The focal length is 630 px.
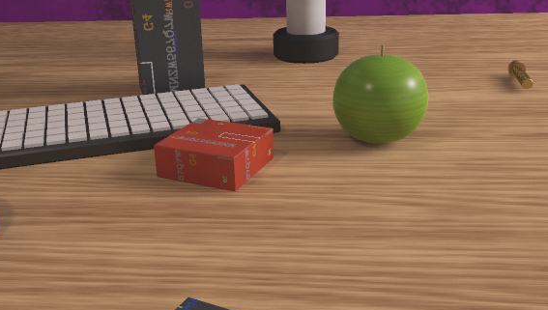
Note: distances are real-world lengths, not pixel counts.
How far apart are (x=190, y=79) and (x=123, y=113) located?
0.367ft

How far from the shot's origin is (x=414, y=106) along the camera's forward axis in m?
0.537

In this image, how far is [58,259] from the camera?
1.314 feet

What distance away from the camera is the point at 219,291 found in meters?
0.365

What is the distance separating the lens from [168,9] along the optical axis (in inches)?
26.42

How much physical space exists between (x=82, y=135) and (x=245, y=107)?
0.161 metres

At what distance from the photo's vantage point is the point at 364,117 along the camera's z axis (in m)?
0.537

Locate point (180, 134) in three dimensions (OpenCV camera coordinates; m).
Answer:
(-0.079, -0.017, 0.525)

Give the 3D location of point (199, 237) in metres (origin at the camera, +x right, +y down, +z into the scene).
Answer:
(-0.051, 0.056, 0.424)

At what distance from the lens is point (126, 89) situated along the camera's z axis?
756 mm

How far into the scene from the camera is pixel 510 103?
0.671 m

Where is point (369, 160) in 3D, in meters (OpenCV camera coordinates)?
(0.082, 0.005, 0.539)

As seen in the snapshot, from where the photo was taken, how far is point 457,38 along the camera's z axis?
96.3 centimetres

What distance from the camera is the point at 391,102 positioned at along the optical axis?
52.9cm

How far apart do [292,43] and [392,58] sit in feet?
0.996
